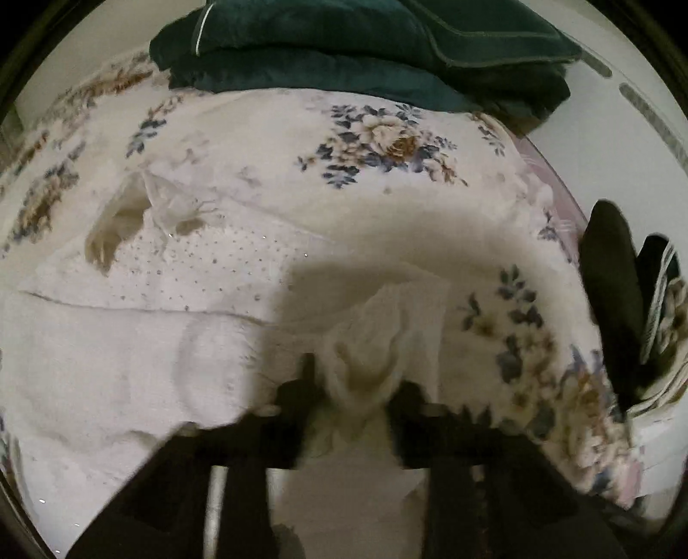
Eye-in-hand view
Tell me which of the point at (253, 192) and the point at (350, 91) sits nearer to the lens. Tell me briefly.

The point at (253, 192) is closer.

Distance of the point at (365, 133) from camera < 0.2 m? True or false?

false

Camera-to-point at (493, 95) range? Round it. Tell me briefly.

I'd say 0.37 m.

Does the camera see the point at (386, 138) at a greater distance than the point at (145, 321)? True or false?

true

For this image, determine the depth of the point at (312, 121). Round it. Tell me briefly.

It's about 0.32 m away.

